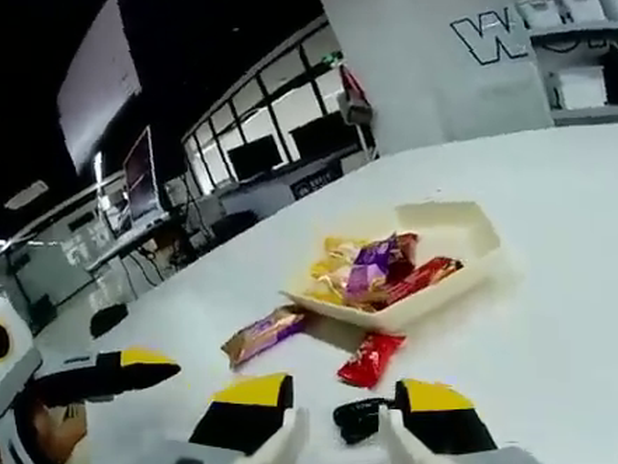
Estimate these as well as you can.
> The point at (460, 21) is how far from the camera (cm)? Roughly is fine. Leave out the unit.
181
> What's the depth of the point at (342, 337) in this frame (cm)? Roughly is fine. Leave out the unit.
22
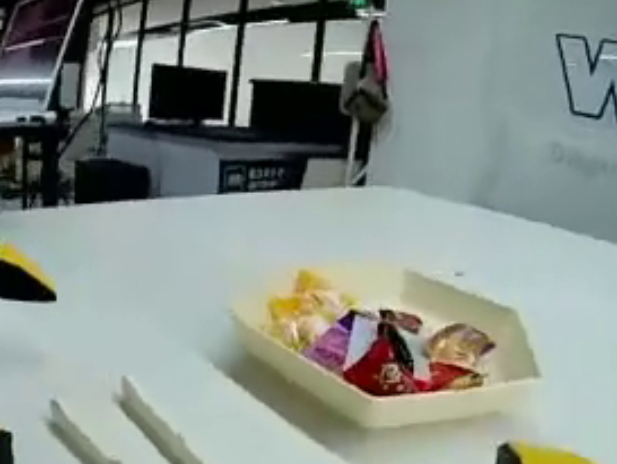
> The point at (141, 424) is how far from the camera (cm)? Roughly is fine. Leave out the unit.
22
> What's the depth of the point at (14, 322) in this frame (cm)? Roughly is fine. Leave out the unit.
30
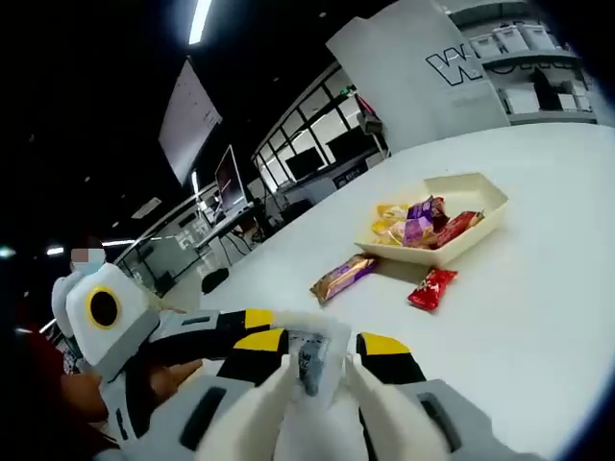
> The point at (269, 260) is how far from the camera (cm)? Roughly is fine. Leave out the unit.
47
> What's the depth of the point at (183, 162) in this frame (cm)? Roughly is fine. Leave out the unit.
77
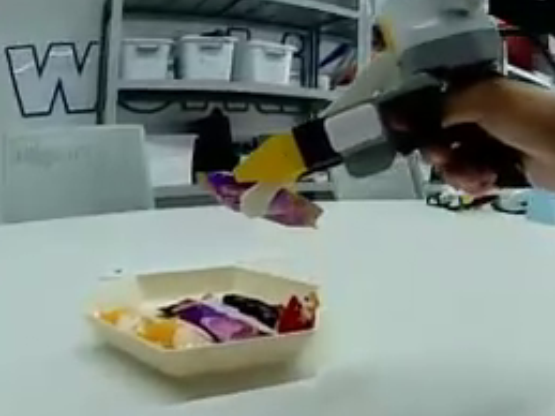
> The point at (393, 104) is how far from the camera (cm)? Roughly is fine. Leave out the unit.
25
> What's the depth of the point at (258, 16) in this frame (cm)? Roughly is fine. Leave out the unit.
283
